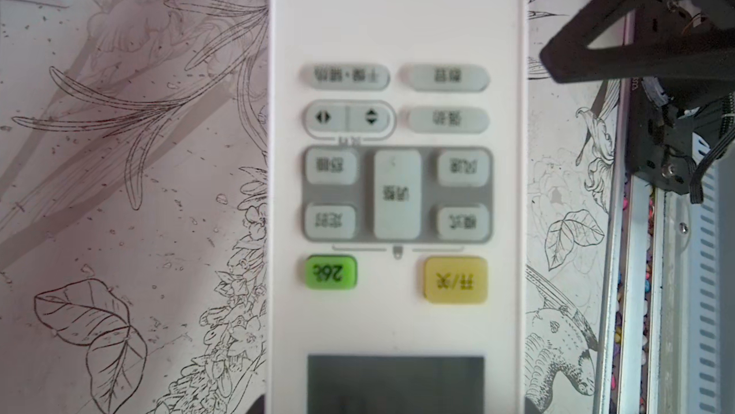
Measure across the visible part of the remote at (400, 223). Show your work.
Actual span ≈ 5.4 cm
Endpoints: (266, 222), (525, 225)
Apparent span = √((525 - 266)² + (225 - 222)²) = 259 px
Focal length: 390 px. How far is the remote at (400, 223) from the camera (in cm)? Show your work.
Depth = focal length · actual span / apparent span = 390 · 5.4 / 259 = 8.1 cm
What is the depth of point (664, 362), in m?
0.314
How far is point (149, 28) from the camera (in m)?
0.232
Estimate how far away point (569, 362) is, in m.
0.286
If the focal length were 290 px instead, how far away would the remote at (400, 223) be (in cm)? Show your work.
Depth = focal length · actual span / apparent span = 290 · 5.4 / 259 = 6.0 cm
